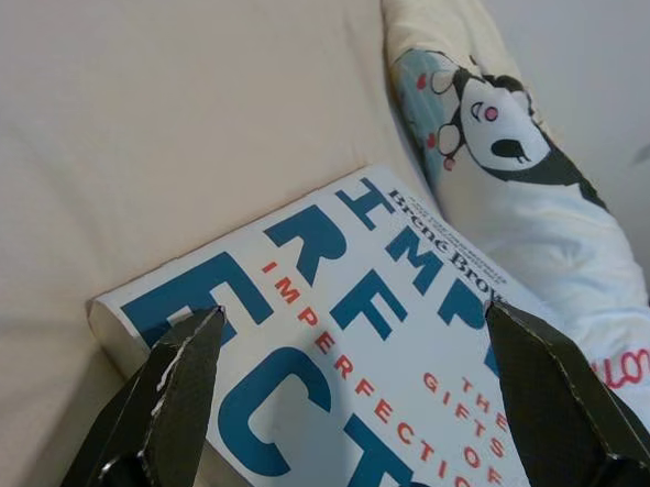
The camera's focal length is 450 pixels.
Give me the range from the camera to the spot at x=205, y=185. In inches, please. roughly 6.3 in
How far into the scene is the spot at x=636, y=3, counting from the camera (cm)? roughly 85.7 cm
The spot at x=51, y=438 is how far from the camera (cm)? roughly 9.6 cm
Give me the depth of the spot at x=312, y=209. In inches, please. roughly 7.3 in
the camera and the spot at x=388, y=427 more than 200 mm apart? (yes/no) no
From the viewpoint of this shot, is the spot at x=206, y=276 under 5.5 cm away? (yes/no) no
